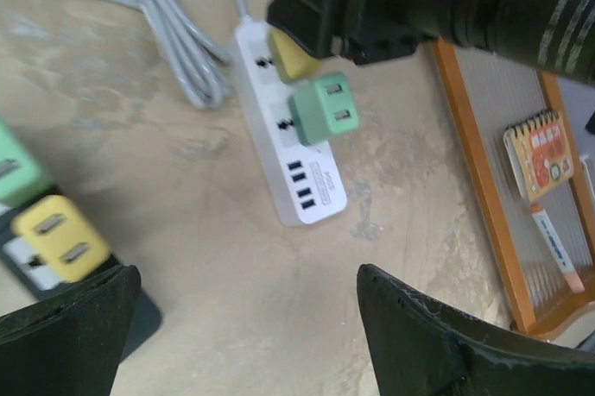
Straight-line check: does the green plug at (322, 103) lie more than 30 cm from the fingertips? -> No
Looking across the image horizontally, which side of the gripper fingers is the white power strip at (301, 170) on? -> Right
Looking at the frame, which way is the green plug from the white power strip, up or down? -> Up
